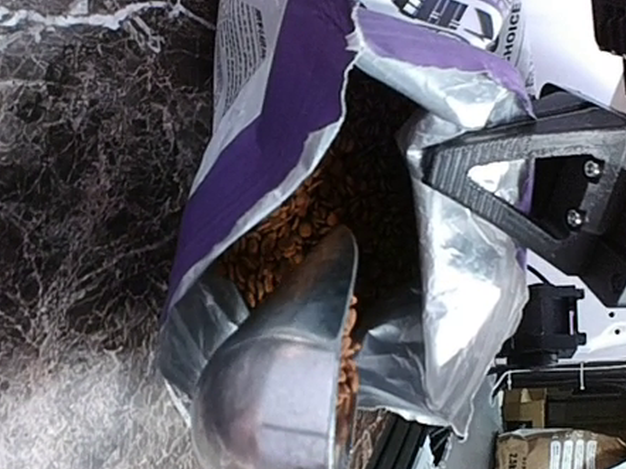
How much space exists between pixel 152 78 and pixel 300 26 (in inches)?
4.35

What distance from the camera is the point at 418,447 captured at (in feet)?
1.407

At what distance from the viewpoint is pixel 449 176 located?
0.541ft

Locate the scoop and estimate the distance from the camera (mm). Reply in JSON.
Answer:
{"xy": [274, 407], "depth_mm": 91}

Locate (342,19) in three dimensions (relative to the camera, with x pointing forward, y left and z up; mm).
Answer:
(103, -6, 49)

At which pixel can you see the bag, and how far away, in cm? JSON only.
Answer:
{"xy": [281, 75], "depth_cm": 12.5}

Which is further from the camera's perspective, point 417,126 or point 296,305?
point 417,126

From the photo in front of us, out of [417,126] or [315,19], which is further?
[417,126]

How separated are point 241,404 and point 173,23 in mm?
190

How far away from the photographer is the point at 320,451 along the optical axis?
0.088 meters

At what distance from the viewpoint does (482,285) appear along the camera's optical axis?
0.632ft

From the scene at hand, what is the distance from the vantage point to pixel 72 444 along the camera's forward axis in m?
0.148

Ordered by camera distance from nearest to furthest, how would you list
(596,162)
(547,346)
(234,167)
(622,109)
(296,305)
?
(296,305) → (234,167) → (596,162) → (622,109) → (547,346)

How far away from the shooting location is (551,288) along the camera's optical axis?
0.447 metres

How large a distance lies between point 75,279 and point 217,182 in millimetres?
68

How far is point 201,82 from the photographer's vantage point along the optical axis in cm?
23.0

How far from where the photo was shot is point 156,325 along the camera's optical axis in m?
0.191

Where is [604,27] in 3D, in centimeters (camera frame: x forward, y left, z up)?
(15.8, -11.5, 8.4)

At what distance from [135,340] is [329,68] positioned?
0.131 meters
